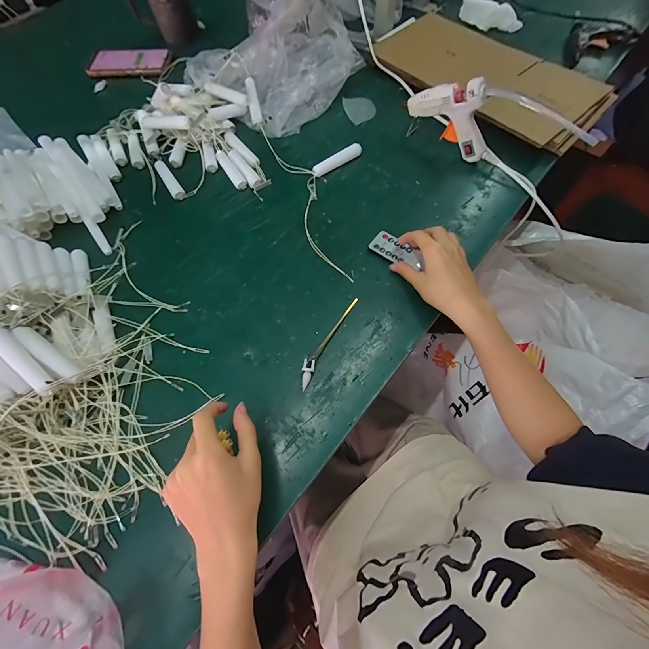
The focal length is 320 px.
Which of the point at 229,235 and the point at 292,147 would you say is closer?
the point at 229,235

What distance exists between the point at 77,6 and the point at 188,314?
83.5cm

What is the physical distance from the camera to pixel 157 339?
0.410 m

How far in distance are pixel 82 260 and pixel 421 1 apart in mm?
960

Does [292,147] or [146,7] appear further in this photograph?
[146,7]

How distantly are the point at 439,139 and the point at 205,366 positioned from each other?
522mm

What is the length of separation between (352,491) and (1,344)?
1.768ft

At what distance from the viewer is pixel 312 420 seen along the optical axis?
1.182ft

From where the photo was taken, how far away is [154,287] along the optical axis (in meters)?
0.442

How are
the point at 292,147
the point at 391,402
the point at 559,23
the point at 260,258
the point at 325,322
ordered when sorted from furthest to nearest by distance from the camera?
the point at 559,23
the point at 391,402
the point at 292,147
the point at 260,258
the point at 325,322

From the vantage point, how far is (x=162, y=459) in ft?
1.150

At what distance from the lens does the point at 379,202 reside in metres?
0.495

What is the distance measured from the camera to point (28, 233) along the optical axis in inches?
18.39

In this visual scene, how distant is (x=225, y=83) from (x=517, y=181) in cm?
54.4

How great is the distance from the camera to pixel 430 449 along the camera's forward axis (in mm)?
529

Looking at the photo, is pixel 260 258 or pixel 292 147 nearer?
pixel 260 258

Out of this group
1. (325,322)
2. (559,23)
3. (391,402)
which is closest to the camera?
(325,322)

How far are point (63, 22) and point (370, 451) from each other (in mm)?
1142

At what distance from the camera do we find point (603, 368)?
0.505 m

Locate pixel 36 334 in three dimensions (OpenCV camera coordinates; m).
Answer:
(-0.329, 0.012, 0.360)

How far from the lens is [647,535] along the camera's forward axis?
0.200 meters

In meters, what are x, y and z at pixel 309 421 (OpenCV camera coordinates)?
(-0.018, 0.111, 0.360)

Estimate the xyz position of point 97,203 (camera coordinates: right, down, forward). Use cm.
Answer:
(-33.8, -18.0, 46.8)
